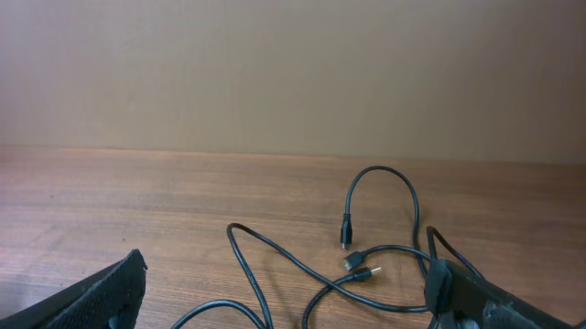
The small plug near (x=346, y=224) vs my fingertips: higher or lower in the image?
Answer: higher
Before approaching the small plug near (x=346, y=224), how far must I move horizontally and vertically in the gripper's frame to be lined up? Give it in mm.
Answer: 69 mm to the right, 154 mm down
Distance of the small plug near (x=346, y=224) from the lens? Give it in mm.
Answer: ~374 mm
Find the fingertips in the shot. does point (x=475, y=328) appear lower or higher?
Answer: lower
